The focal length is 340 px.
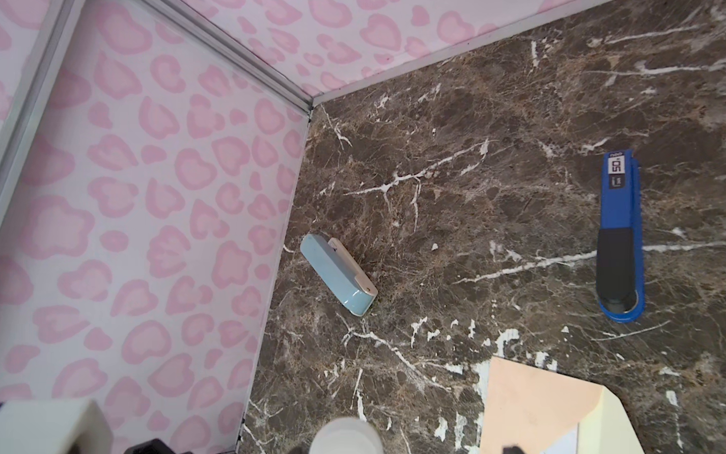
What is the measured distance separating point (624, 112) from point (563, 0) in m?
0.194

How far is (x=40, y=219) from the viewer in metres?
0.550

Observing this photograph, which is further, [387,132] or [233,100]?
[233,100]

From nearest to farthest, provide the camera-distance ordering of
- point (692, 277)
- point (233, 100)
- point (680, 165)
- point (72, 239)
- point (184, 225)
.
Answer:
1. point (692, 277)
2. point (680, 165)
3. point (72, 239)
4. point (184, 225)
5. point (233, 100)

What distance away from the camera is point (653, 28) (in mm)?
342

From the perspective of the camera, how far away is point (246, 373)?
0.758 meters

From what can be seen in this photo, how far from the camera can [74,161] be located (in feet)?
1.892

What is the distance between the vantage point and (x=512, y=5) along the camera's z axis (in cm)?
46.8

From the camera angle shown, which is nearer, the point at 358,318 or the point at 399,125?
the point at 358,318

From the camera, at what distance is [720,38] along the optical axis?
0.977 ft

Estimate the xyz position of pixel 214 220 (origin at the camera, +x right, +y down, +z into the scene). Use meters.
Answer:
(-0.287, -0.011, 0.716)

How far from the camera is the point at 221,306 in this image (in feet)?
2.377

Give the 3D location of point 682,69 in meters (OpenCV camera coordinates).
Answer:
(0.321, -0.148, 0.313)

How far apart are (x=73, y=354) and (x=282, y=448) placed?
0.346 m

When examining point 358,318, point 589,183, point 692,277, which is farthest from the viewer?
point 358,318

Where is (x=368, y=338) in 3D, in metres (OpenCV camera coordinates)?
(0.011, 0.155, 0.504)

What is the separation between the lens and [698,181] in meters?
0.282

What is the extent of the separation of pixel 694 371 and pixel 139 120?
802 millimetres

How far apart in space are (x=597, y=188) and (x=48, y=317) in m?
0.756

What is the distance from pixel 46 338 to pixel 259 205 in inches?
15.13

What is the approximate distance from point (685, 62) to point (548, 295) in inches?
10.17

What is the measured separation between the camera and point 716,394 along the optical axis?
0.239 meters

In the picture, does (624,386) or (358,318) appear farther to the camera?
(358,318)
